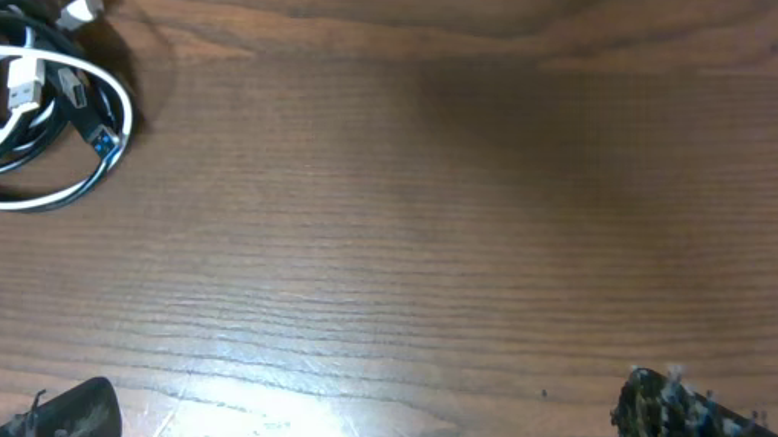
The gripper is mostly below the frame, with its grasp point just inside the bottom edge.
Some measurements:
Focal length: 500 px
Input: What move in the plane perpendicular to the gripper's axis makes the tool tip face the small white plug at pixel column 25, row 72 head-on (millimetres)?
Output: left: 144 mm, up: 52 mm
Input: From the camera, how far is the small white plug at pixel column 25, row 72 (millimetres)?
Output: 211 mm
